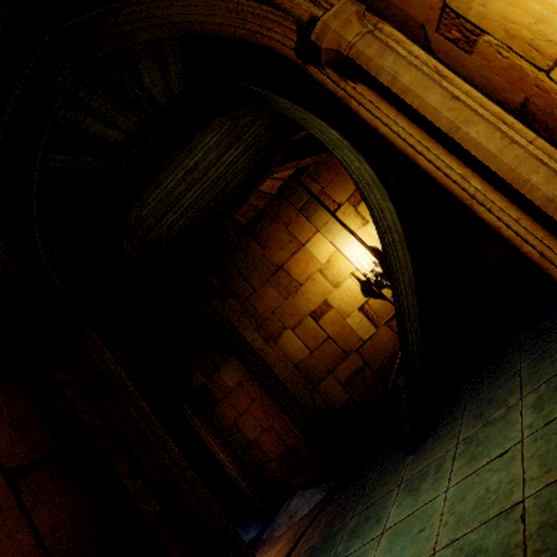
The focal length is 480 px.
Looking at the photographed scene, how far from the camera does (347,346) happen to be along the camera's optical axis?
11.6 metres

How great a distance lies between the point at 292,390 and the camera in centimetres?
1101

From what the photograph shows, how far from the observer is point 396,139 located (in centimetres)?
335

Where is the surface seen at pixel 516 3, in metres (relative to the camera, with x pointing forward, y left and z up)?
(2.16, -1.10, 1.28)

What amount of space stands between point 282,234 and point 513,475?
759cm

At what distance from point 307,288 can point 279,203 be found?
2.23 meters

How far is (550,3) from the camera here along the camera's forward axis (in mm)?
2042

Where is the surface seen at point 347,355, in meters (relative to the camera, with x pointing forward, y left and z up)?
(11.59, -1.52, -1.65)

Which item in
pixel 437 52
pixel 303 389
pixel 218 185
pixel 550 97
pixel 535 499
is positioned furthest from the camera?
pixel 303 389

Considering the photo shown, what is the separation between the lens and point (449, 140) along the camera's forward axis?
9.86 feet

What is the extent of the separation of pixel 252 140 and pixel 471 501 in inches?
227

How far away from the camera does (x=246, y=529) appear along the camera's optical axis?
14574mm

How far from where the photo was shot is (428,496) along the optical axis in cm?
678

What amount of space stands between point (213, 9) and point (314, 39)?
3.47ft

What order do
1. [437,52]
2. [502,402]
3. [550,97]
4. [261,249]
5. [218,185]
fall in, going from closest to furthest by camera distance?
[550,97]
[437,52]
[502,402]
[218,185]
[261,249]

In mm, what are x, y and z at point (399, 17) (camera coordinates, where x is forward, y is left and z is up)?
(2880, -762, 1656)

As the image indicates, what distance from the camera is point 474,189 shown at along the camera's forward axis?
3209 mm

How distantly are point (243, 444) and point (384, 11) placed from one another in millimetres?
12080

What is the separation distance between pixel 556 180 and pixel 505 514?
352 cm

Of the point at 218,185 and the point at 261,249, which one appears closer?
the point at 218,185

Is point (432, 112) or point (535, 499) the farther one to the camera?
point (535, 499)

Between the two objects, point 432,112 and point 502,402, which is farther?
point 502,402

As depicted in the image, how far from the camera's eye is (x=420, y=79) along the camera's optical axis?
9.69 ft
